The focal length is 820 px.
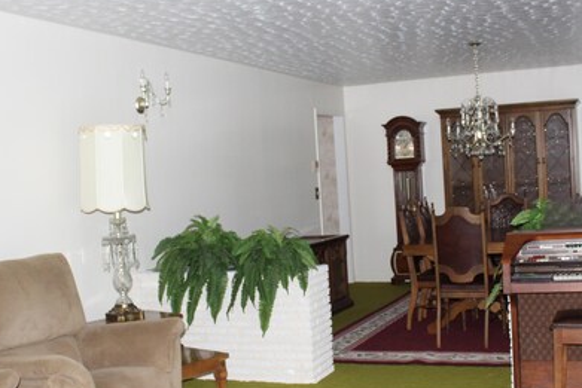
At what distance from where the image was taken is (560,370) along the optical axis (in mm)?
3754

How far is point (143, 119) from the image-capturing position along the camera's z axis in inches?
235

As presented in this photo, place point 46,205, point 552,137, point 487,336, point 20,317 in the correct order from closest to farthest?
point 20,317, point 46,205, point 487,336, point 552,137

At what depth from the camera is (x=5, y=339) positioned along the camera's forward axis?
3.91 metres

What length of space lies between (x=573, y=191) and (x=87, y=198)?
5.80 metres

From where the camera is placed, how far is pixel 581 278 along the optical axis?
374 cm

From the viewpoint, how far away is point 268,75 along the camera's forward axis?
7982mm

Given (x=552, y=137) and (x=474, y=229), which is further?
(x=552, y=137)

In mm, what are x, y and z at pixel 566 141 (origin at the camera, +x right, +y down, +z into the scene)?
(2981, -565, 8752)

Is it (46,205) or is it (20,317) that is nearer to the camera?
(20,317)

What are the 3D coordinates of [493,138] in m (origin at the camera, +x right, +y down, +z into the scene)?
(2.06, -0.56, 8.28)

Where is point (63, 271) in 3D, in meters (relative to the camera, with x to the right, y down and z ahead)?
(-1.21, 0.41, 4.40)

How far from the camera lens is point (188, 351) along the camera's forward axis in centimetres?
488

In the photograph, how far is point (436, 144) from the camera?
31.0ft

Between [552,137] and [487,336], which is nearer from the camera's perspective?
[487,336]

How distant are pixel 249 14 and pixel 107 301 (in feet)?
6.87

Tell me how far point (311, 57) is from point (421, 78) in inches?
96.8

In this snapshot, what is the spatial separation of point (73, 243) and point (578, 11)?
3.78 m

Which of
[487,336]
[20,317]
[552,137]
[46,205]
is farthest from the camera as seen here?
[552,137]

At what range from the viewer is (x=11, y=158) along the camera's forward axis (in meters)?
4.71

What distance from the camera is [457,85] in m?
9.35

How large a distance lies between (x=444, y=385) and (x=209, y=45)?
3124 mm

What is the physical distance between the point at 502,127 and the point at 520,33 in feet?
7.99
